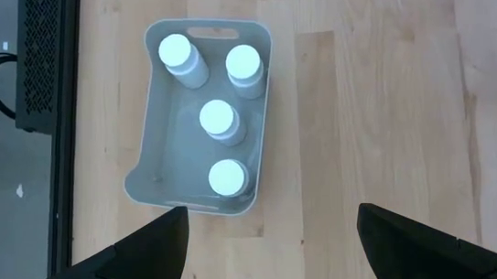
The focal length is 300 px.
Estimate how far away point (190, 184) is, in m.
0.37
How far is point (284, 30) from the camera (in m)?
0.38
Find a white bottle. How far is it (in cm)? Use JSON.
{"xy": [181, 58], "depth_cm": 31.3}
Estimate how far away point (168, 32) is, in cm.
32.0
